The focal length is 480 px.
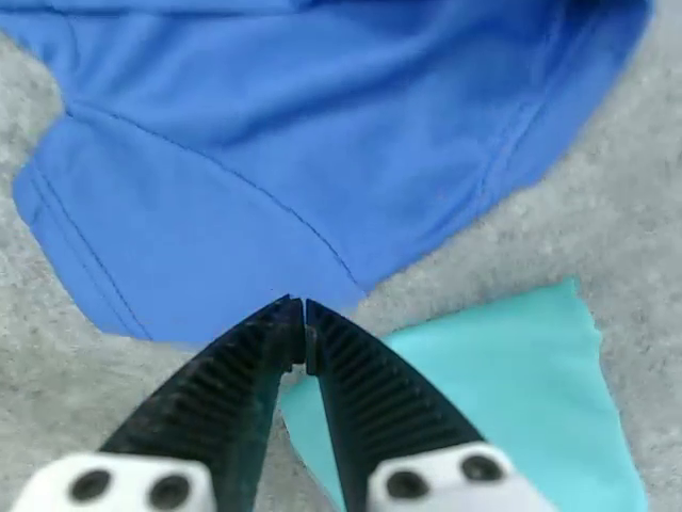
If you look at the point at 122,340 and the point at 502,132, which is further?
the point at 122,340

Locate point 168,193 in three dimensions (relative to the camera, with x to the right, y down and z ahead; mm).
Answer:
(-66, -23, 193)

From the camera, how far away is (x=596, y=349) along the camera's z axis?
8.42 inches

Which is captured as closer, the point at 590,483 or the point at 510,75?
the point at 510,75

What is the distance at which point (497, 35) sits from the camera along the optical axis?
173 mm

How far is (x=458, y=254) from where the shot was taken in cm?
21.2

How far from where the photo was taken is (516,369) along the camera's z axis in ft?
0.73

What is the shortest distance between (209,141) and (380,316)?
0.349ft

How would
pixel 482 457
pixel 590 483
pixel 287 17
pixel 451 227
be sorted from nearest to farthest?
pixel 482 457 < pixel 287 17 < pixel 451 227 < pixel 590 483

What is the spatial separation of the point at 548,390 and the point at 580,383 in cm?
1.5

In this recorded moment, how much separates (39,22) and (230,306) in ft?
0.41

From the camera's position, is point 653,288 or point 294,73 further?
point 653,288

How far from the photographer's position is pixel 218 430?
89 mm

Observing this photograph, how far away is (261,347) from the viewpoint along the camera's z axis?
0.12 metres

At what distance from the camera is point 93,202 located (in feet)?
0.64

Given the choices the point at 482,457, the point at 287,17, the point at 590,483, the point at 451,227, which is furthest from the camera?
the point at 590,483

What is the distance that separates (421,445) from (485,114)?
137mm

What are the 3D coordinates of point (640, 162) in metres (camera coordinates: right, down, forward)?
(0.126, -0.036, 0.200)

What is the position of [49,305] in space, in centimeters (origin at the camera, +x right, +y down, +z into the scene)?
(-12.4, 2.4, 21.2)

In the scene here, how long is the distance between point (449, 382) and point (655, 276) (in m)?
0.11

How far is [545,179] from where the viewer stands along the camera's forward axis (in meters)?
0.20

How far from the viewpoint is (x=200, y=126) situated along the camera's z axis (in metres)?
0.18

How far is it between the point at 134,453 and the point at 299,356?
0.182 ft
